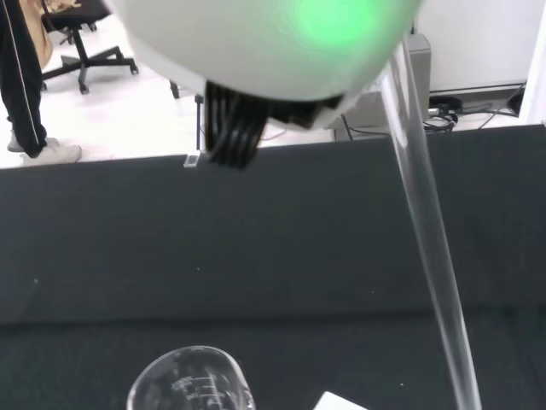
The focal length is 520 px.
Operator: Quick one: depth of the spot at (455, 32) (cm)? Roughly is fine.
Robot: I'd say 219 centimeters.
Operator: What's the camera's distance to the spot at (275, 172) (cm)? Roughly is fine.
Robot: About 70 centimeters from the camera.
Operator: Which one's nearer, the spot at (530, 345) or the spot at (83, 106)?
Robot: The spot at (530, 345) is nearer the lens.
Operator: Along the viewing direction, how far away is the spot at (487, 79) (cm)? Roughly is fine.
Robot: 231 centimeters or so.
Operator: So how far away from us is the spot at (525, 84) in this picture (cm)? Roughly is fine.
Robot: Depth: 230 centimeters.
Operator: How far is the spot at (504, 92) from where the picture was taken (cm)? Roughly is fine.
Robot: Roughly 235 centimeters.
